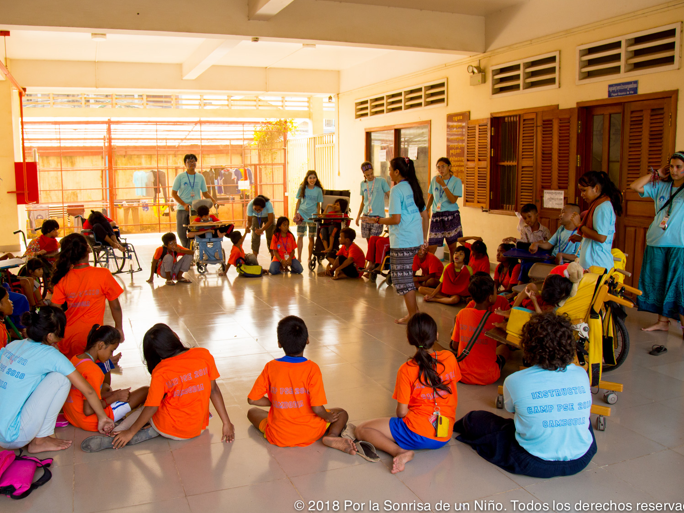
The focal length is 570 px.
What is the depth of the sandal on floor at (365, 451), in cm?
297.9
